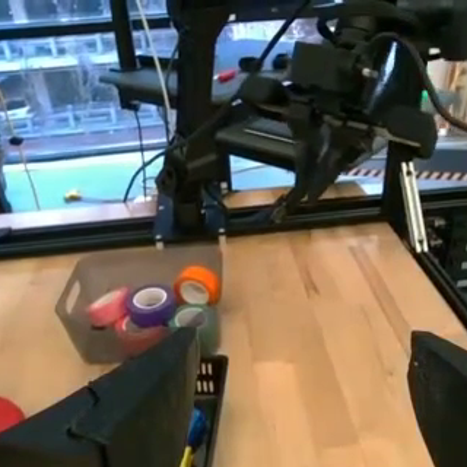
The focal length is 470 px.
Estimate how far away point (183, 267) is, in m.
0.673
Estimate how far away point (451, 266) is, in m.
0.910
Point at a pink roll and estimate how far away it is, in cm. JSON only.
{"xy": [108, 308], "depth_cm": 61.5}
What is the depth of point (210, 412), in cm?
51.9
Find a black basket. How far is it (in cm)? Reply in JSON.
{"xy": [212, 371], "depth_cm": 52.4}
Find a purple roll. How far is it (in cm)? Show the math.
Position in the image: (151, 301)
Endpoints: (126, 309), (175, 303)
Apparent size = √((175 − 126)² + (309 − 303)²) = 49 px
Actual size ≈ 6.1 cm
Depth = focal length × actual size / apparent size = 470 × 6.1 / 49 = 58.5 cm
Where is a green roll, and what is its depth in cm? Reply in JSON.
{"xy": [196, 315], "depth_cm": 62.1}
